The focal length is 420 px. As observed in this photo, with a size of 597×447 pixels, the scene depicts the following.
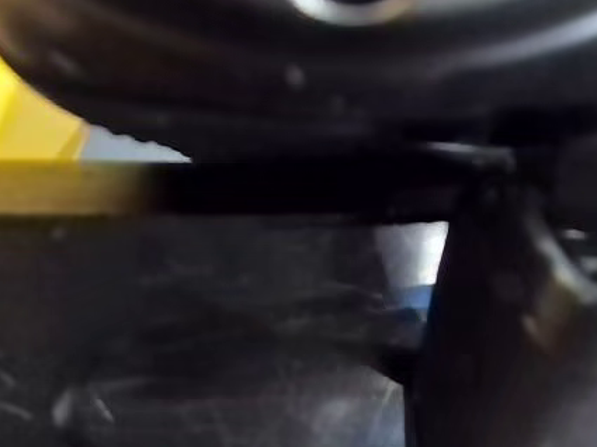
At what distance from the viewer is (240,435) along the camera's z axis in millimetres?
100

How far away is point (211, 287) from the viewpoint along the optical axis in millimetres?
87

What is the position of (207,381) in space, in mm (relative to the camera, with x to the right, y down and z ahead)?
(-20, 36, 95)

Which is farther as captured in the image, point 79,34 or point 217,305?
point 217,305

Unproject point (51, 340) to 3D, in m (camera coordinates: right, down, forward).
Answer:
(-0.050, 0.024, 0.091)

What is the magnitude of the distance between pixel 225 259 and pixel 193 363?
2.7 cm

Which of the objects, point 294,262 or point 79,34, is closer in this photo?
point 79,34

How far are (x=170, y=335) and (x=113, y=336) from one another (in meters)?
0.011

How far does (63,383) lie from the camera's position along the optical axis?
0.311 feet

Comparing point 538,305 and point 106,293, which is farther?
point 106,293

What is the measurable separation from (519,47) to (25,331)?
9.9 centimetres

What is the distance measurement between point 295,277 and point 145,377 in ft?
0.134

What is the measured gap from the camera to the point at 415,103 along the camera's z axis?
0.175 feet

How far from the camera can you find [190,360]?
9.3 cm

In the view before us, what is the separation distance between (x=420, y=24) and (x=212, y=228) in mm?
51

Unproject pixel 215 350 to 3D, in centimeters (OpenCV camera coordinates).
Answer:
(-1.8, 2.8, 9.2)

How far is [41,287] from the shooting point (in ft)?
0.282

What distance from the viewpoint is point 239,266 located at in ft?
0.278

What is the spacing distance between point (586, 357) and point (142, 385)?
87 millimetres

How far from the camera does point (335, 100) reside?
0.056 metres

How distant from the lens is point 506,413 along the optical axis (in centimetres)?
5.6
